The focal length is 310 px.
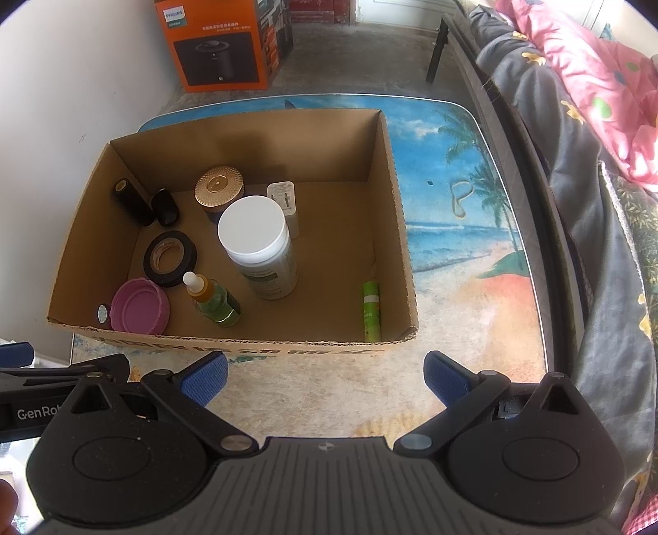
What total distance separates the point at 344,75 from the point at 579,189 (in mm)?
1135

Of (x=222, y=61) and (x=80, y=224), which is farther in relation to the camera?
(x=222, y=61)

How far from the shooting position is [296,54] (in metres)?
1.17

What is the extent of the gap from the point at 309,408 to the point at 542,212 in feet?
1.47

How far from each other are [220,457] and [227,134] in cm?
29.6

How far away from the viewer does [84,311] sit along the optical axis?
0.23 meters

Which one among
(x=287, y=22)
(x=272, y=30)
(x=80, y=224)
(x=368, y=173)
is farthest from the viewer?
(x=287, y=22)

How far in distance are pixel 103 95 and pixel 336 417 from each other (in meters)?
1.14

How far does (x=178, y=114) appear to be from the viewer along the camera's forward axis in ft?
1.35

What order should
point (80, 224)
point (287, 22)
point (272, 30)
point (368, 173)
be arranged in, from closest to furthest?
point (80, 224)
point (368, 173)
point (272, 30)
point (287, 22)

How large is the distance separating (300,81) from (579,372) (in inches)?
51.81

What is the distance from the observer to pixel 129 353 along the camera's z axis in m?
0.27

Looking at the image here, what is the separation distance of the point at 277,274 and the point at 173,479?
0.20m

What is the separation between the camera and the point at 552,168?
333 mm

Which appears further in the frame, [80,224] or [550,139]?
[550,139]

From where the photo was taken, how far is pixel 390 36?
4.151ft

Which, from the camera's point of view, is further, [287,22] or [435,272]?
[287,22]

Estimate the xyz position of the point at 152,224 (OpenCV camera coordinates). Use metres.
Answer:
(-0.217, -0.070, 0.331)

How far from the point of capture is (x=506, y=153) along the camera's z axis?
1.788ft

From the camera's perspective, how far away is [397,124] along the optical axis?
1.277 feet

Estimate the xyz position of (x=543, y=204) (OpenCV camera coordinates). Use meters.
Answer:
(0.348, -0.125, 0.397)

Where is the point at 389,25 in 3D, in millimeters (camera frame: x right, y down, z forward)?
(357, -1492, 1306)

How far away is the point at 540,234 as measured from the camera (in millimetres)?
407
